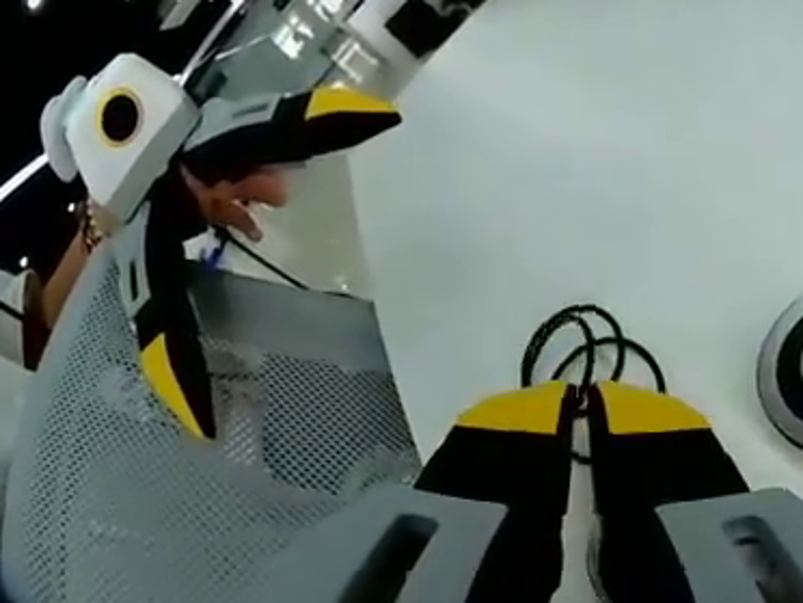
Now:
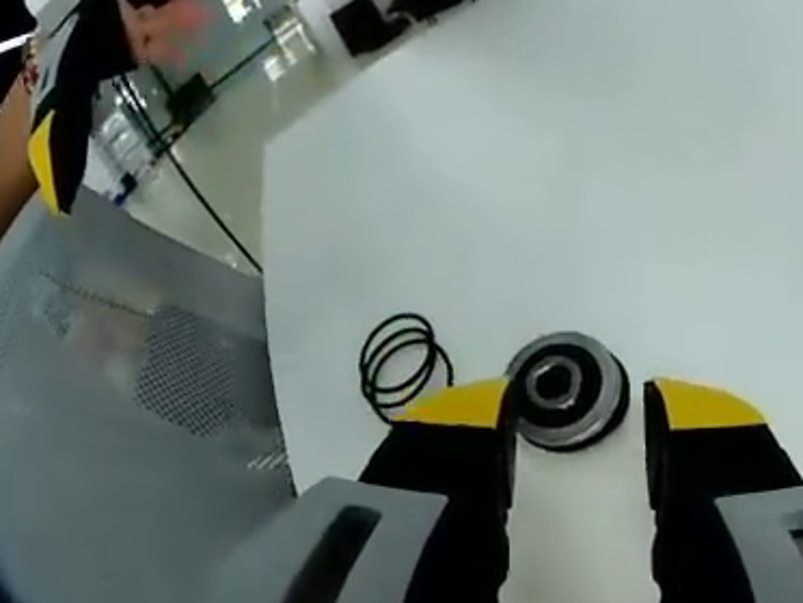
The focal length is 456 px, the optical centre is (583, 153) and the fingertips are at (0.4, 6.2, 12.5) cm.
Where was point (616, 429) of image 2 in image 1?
out of view
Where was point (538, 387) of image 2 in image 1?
out of view
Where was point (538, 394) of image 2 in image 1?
out of view
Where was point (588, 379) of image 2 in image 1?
out of view
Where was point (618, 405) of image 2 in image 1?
out of view
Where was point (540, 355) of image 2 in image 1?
out of view
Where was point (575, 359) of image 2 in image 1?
out of view
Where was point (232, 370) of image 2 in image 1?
[356, 414]
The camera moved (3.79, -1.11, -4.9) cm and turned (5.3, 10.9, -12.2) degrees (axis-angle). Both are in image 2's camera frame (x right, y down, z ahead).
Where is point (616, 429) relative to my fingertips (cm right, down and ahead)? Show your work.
In image 1: out of view, so can't triangulate
Estimated depth: about 13.5 cm
Right of the camera: about 1.1 cm
Down from the camera: about 9.4 cm
From the fingertips = (right, down, depth) - fingertips = (1.1, 9.4, 13.5) - (0.4, 6.2, 12.5) = (0.7, 3.2, 1.0) cm
Would closing now pinch that exact spot? no
